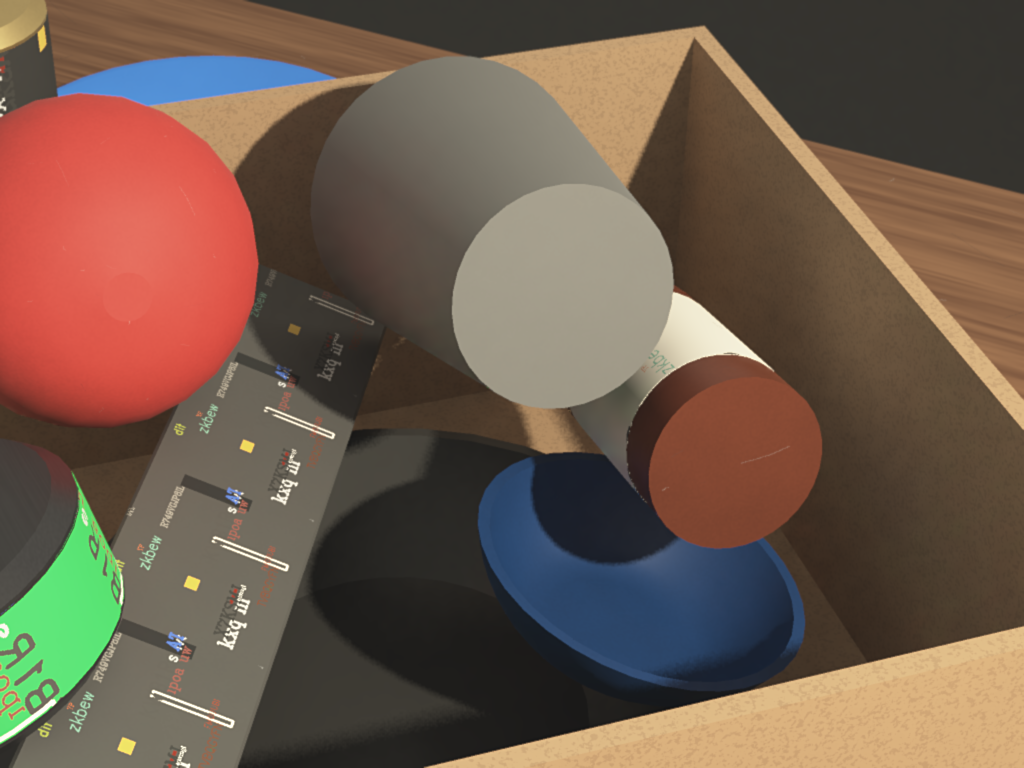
<question>please estimate depth for the bottle near (x=708, y=434)
Round it.</question>
<answer>0.50 m</answer>
<question>Please tell me the depth of the bowl near (x=631, y=587) as seen from the camera. Round it.</question>
<answer>0.55 m</answer>
<question>Give the depth of the point at (x=395, y=363) relative to the camera. Round it.</question>
<answer>0.65 m</answer>
<question>Kindly provide the distance between the cup near (x=490, y=233) and the bowl near (x=631, y=587). Round it.</question>
<answer>0.12 m</answer>
<question>Could you tell me how far apart the bottle near (x=708, y=434) and the point at (x=416, y=294) really are? Round it.</question>
<answer>0.08 m</answer>
<question>How far back from the lens is the cup near (x=490, y=233)? Round it.</question>
<answer>0.47 m</answer>
<question>Need depth of the point at (x=438, y=721) from the camera. Round it.</question>
<answer>0.54 m</answer>
<question>how far between the point at (x=194, y=240) and the point at (x=438, y=721)
Round it.</question>
<answer>0.14 m</answer>
